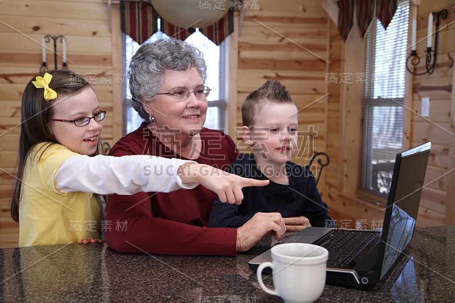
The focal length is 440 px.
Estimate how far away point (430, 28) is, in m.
2.699
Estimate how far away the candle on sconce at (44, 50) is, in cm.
345.5
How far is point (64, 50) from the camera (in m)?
3.455
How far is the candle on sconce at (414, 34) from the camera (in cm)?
289.3
